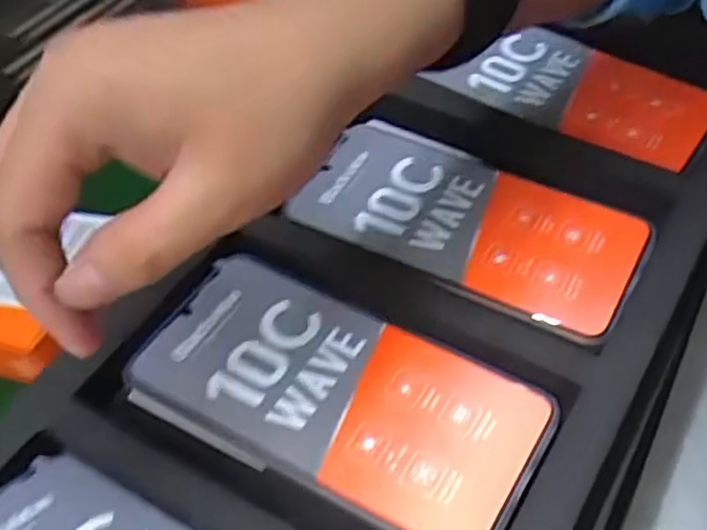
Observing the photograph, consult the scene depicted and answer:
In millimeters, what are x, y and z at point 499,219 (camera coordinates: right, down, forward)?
(72, -22, 338)

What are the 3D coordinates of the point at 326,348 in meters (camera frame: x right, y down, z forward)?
(-0.010, 0.037, 0.311)

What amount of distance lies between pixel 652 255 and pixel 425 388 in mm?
120

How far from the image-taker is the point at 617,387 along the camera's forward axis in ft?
0.872

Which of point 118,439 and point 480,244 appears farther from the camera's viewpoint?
point 480,244

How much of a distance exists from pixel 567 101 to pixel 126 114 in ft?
0.834

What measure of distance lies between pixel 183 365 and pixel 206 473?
0.183ft

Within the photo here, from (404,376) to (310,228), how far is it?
97 millimetres

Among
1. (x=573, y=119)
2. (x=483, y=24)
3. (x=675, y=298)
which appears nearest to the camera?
(x=483, y=24)

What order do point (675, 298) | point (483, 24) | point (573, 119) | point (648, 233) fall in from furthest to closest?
point (573, 119), point (648, 233), point (675, 298), point (483, 24)

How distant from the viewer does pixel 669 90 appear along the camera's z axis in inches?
15.18

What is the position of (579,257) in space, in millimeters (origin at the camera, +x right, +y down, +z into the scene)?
(106, -4, 320)

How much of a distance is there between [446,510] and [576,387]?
7.1 cm

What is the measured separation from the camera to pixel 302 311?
32.6 centimetres

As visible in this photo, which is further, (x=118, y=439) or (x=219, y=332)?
(x=219, y=332)

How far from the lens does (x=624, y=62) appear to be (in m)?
0.399

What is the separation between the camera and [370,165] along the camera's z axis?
0.380m

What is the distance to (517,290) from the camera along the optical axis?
0.314 metres

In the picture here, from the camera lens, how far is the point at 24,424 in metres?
0.303

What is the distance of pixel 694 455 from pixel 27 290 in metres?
0.354

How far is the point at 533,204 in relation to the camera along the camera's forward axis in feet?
1.130

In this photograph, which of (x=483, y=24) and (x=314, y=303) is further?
(x=314, y=303)

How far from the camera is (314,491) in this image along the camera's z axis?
0.273 m
